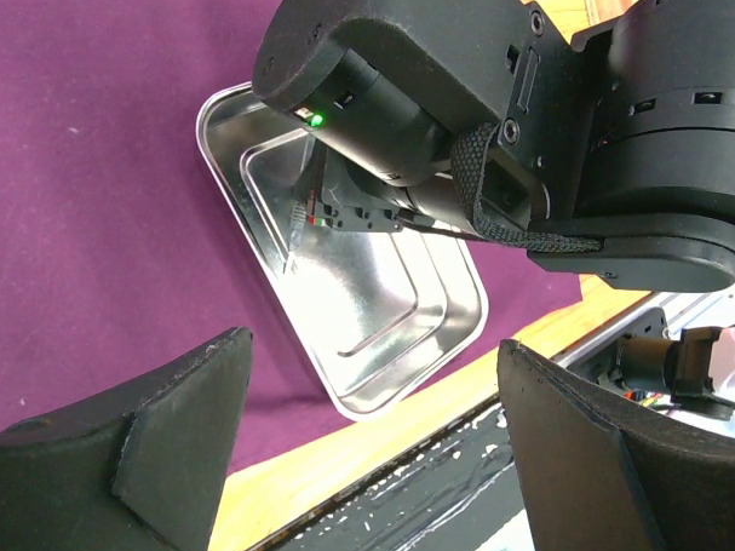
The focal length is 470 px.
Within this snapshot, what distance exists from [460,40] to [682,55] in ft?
0.193

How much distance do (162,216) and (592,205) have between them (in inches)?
10.34

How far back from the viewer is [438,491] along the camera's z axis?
1.393 feet

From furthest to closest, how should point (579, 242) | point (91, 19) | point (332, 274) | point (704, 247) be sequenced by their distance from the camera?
point (332, 274), point (91, 19), point (579, 242), point (704, 247)

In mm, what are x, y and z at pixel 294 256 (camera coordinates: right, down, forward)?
(-54, -14, 355)

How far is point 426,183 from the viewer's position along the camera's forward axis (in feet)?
0.635

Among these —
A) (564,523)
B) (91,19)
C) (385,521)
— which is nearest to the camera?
(564,523)

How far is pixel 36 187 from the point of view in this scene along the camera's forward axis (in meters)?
0.273

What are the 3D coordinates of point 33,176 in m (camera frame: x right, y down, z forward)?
(-0.192, -0.057, 0.272)

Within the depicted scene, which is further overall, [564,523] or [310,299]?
[310,299]

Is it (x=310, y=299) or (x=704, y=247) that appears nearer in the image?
(x=704, y=247)

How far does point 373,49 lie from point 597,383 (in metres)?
0.524

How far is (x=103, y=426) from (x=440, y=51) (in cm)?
11.0

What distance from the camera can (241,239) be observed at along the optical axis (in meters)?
0.334

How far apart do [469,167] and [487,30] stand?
37 mm

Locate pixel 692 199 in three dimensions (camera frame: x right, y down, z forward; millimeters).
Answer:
(83, -19, 118)

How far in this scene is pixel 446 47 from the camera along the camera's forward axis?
0.120 m

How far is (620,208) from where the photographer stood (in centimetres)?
13.3

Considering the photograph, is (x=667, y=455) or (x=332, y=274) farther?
(x=332, y=274)

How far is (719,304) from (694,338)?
1.025 feet

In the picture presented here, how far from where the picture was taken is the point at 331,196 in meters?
0.253

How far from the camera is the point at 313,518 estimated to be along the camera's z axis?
0.364m

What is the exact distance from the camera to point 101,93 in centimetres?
29.1
